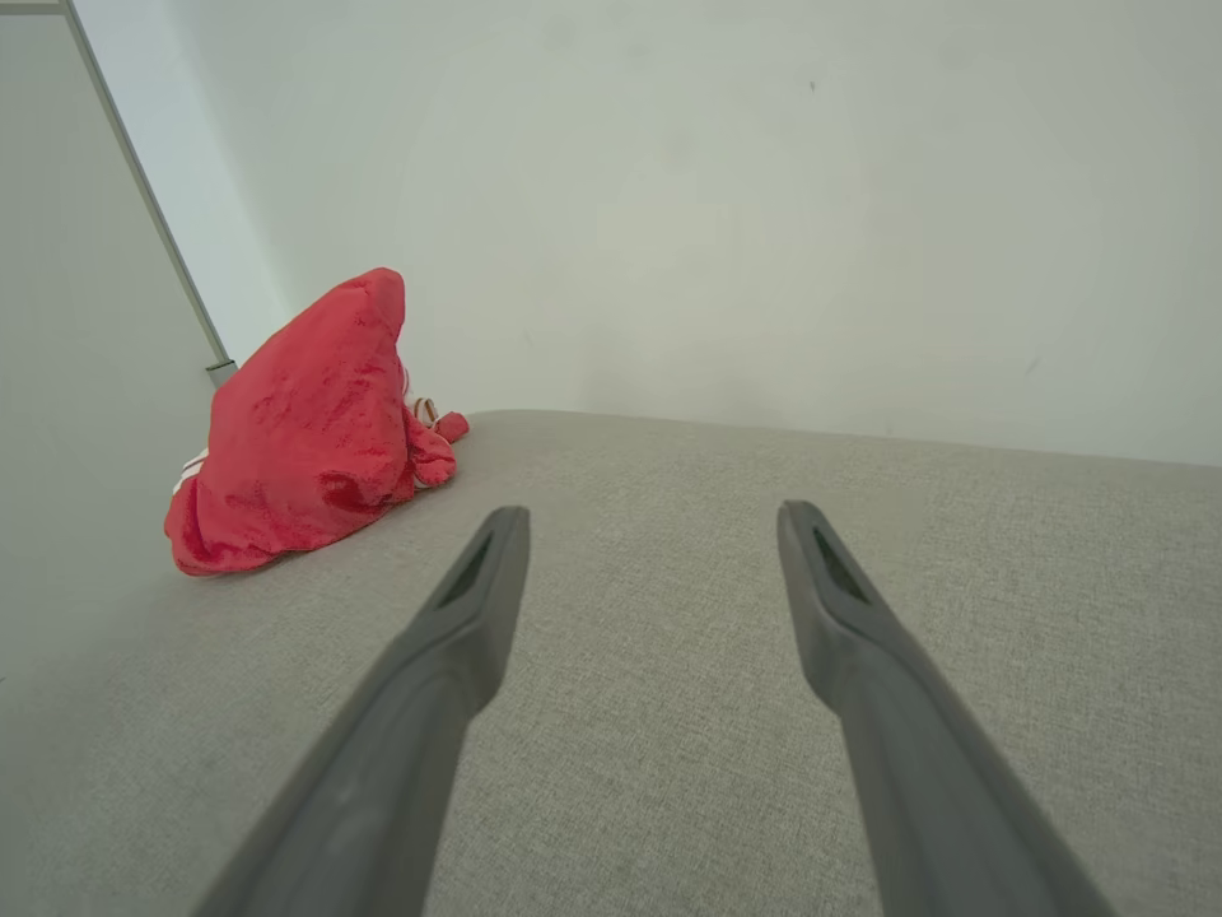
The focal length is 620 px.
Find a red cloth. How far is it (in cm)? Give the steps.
Position in the image: (318, 456)
Opposite edges: (171, 501), (405, 377)
Size in the image = √((405 − 171)² + (501 − 377)²) = 265 px
Actual size ≈ 18.6 cm
Depth = focal length × actual size ÷ size in the image = 620 × 18.6 ÷ 265 = 43.5 cm
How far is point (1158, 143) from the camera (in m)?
0.43
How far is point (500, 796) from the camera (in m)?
0.23
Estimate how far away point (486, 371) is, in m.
0.89
